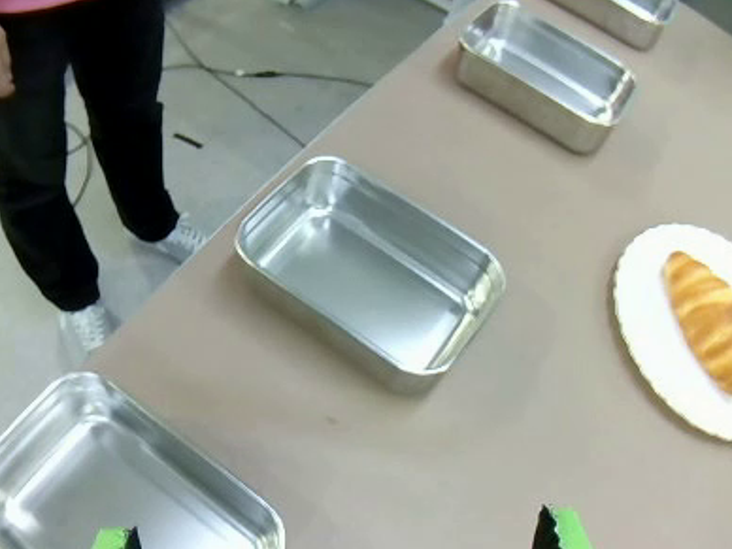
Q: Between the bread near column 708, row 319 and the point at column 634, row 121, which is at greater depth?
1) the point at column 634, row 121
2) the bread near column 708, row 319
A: 1
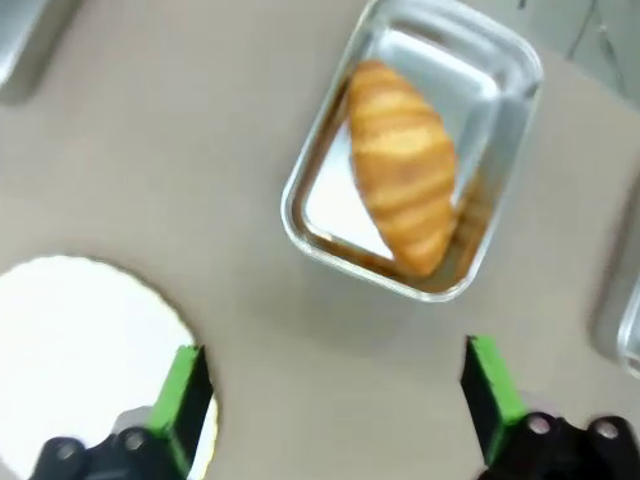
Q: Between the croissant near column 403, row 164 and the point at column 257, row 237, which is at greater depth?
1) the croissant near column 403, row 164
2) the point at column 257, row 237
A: 2
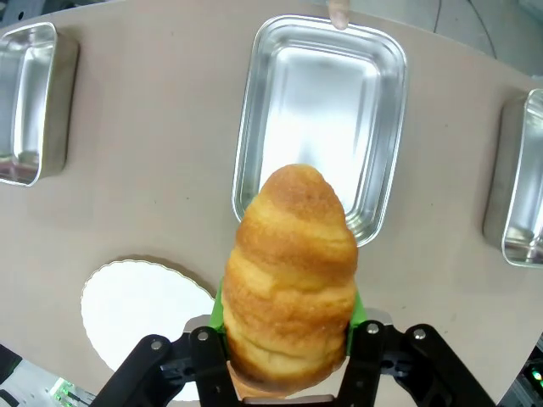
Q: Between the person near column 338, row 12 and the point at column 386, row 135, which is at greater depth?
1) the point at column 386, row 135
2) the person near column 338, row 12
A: 1
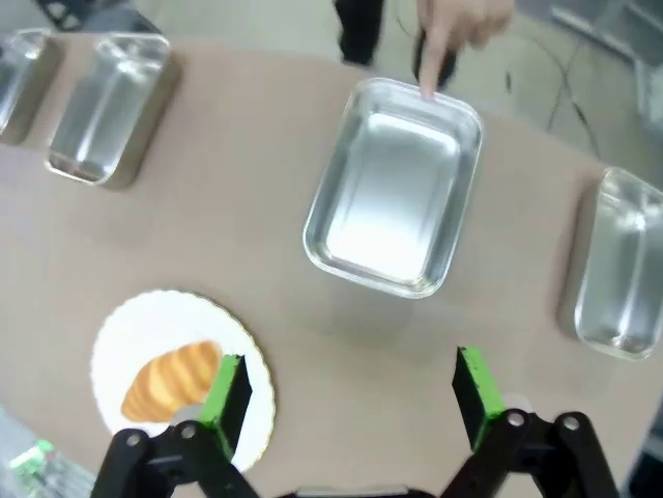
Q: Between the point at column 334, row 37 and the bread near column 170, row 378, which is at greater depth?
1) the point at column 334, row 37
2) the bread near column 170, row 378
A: 1
